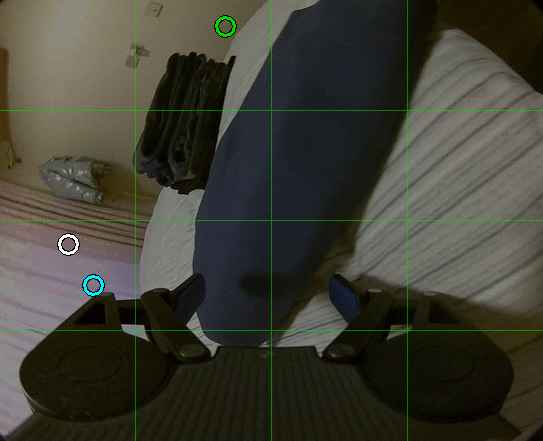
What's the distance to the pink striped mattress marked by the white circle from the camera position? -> 132.6 cm
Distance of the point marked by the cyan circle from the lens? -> 130.1 cm
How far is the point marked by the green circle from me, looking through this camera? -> 118.1 cm
